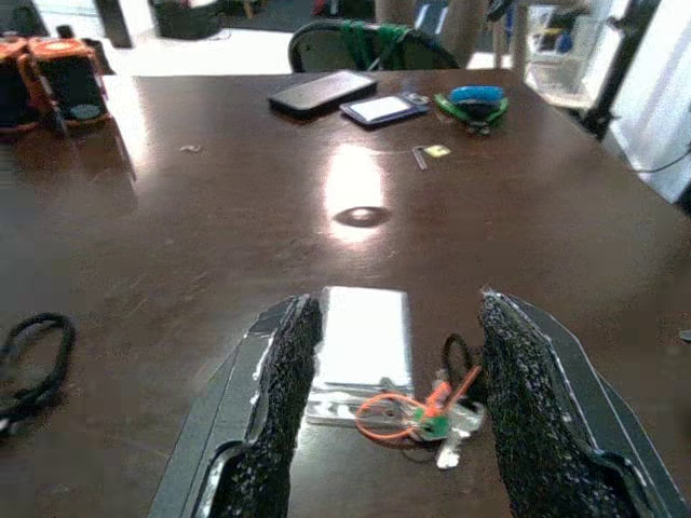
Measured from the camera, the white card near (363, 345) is 28.9 centimetres away.
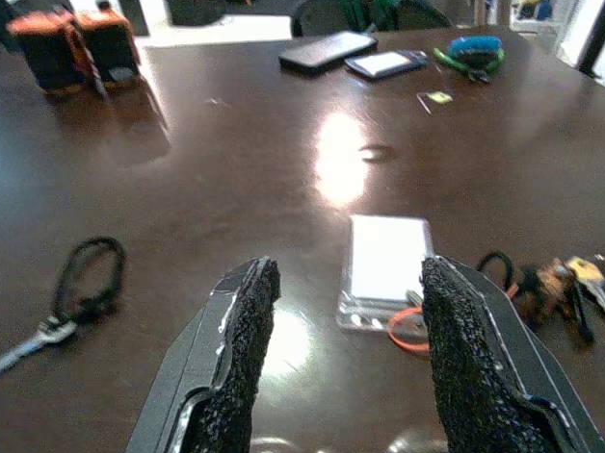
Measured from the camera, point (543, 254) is 27.1 centimetres away.
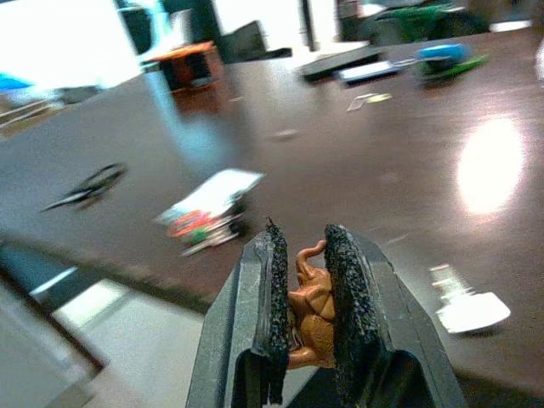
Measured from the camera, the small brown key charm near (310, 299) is 9.4 centimetres away.
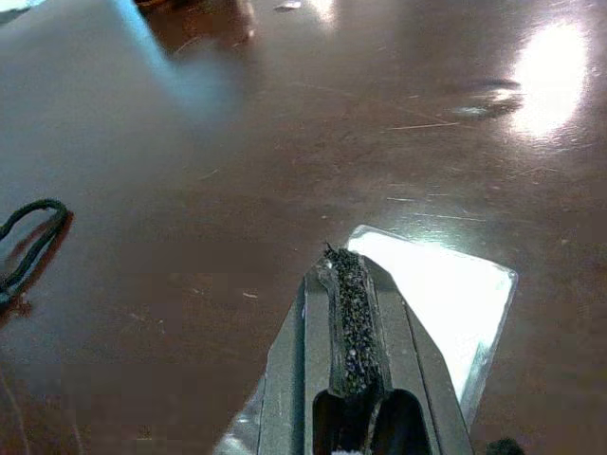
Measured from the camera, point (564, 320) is 11.0 centimetres away.
